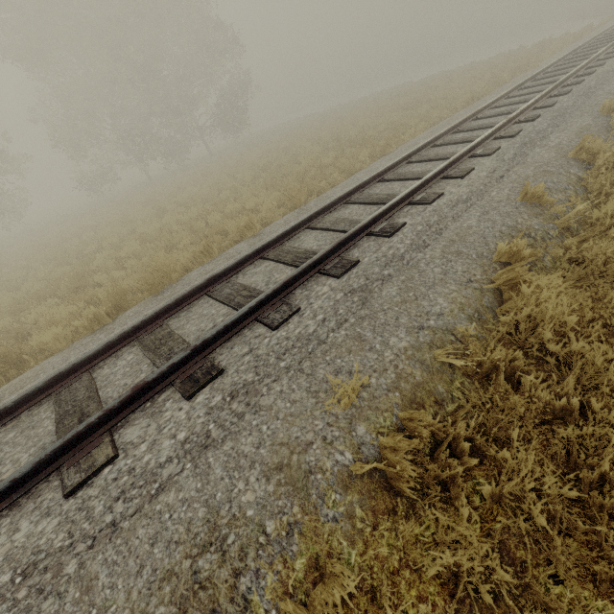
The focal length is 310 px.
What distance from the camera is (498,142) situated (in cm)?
706

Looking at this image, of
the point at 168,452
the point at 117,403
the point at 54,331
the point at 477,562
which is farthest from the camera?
the point at 54,331

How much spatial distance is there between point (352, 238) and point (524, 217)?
99.4 inches

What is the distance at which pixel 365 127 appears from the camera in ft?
54.1

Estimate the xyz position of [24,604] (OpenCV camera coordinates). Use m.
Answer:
(-2.04, 2.15, 2.22)

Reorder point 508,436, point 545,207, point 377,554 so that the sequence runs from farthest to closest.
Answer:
point 545,207, point 508,436, point 377,554

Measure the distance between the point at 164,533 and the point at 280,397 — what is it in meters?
1.39

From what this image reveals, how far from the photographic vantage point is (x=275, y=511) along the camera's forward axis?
2.29m

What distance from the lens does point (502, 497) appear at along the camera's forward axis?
2.29 meters

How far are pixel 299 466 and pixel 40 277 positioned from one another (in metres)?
13.7

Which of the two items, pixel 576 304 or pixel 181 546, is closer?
pixel 181 546

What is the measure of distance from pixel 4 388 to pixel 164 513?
468 centimetres

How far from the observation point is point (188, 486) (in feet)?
8.59

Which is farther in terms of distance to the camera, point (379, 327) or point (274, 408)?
point (379, 327)

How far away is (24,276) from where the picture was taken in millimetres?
12742

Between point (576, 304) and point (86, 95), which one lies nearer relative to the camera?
point (576, 304)

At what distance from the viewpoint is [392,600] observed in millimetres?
2055

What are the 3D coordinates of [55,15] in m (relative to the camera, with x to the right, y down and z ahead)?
(-17.18, -19.86, 20.94)

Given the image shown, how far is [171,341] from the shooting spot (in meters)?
4.22
